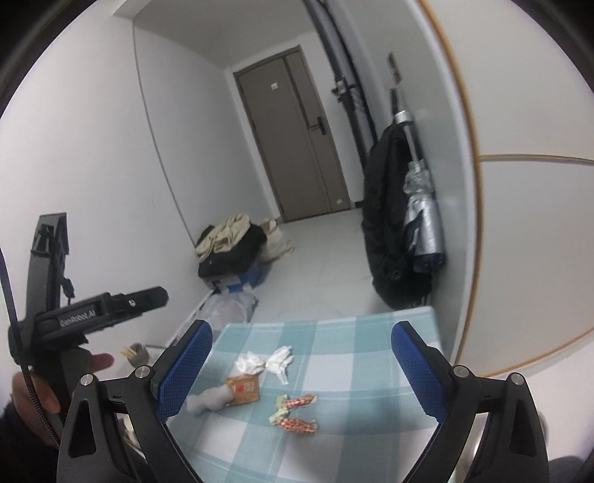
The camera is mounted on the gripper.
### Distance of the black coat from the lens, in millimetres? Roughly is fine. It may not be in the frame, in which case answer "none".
approximately 472 mm

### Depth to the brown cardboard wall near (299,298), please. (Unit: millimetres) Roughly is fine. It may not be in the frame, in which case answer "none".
none

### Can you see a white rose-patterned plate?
no

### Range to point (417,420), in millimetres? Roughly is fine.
approximately 195 mm

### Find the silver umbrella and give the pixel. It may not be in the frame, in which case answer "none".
(423,223)

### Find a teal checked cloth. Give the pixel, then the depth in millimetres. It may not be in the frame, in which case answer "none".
(334,334), 377 mm

